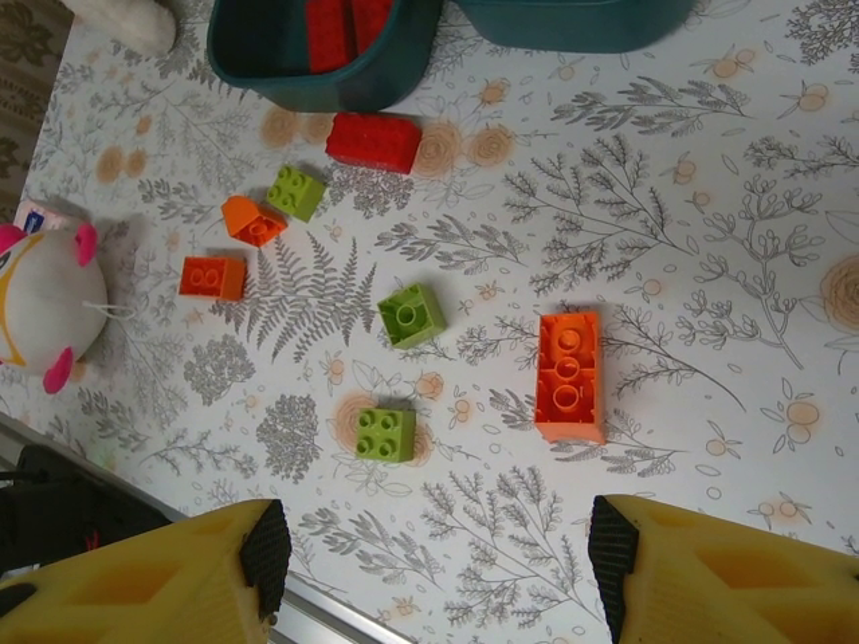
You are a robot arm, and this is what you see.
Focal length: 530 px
Suppose a detector swapped the horizontal pixel positions of the red lego at 373,141 and the plush doll at 51,281, with x growing rightward. Would the x-value it gives the plush doll at 51,281 be too large or too small?
(A) too small
(B) too large
(B) too large
Turn this photo 90° to the right: does the red lego at 373,141 end up below or above the plush doll at 51,281?
(A) below
(B) above
(A) below
